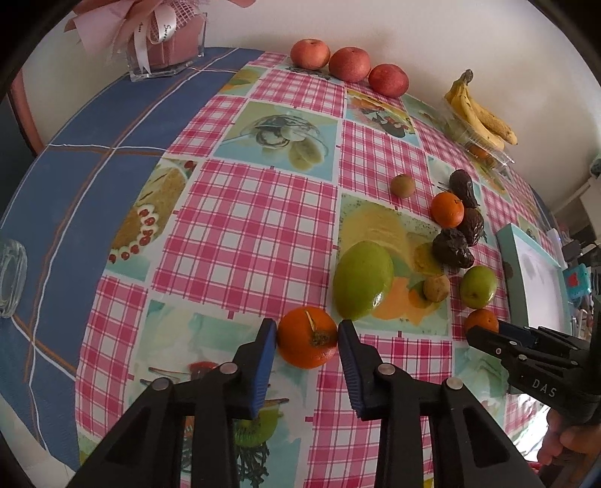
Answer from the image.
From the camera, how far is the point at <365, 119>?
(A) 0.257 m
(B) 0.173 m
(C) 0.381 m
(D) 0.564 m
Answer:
(A) 0.257 m
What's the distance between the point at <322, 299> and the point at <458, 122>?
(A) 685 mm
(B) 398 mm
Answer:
(B) 398 mm
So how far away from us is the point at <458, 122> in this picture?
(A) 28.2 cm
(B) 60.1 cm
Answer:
(A) 28.2 cm
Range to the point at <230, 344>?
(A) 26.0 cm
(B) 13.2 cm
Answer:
(B) 13.2 cm
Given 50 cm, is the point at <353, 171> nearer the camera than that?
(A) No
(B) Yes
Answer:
(B) Yes
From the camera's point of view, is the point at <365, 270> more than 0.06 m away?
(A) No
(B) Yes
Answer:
(B) Yes
